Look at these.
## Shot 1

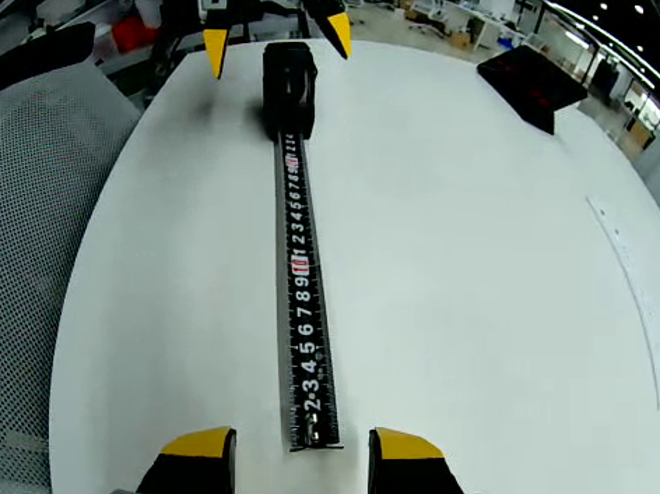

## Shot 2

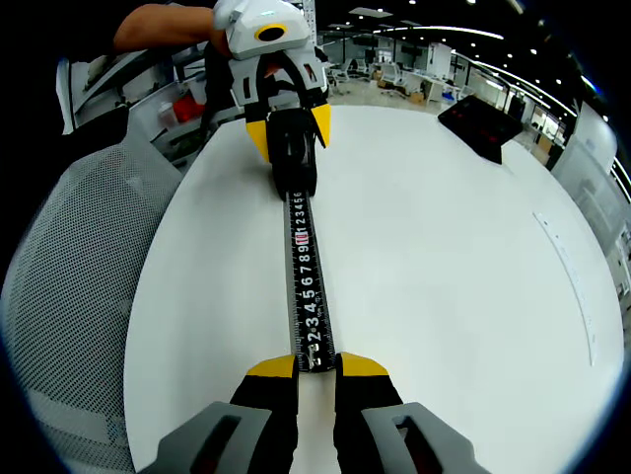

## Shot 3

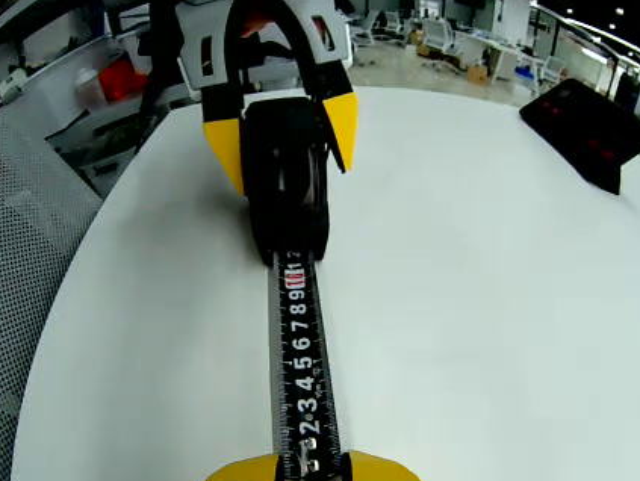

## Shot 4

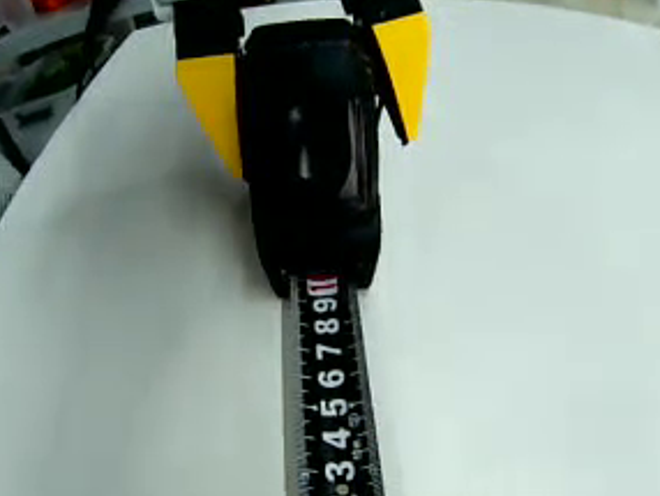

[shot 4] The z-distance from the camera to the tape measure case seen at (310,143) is 0.155 meters.
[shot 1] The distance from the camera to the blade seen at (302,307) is 0.163 meters.
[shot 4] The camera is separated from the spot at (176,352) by 0.169 meters.
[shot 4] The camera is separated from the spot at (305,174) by 0.157 meters.
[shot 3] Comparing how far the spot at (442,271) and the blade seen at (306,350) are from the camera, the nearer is the blade seen at (306,350).
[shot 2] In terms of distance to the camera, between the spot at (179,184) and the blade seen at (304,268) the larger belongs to the spot at (179,184).
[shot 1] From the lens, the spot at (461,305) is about 0.183 meters away.
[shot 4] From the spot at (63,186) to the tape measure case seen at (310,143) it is 0.183 meters.
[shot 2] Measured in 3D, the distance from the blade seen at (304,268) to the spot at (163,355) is 0.142 meters.
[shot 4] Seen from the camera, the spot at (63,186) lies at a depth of 0.258 meters.
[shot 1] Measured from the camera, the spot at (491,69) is 0.461 meters away.
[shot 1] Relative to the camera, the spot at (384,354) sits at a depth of 0.161 meters.
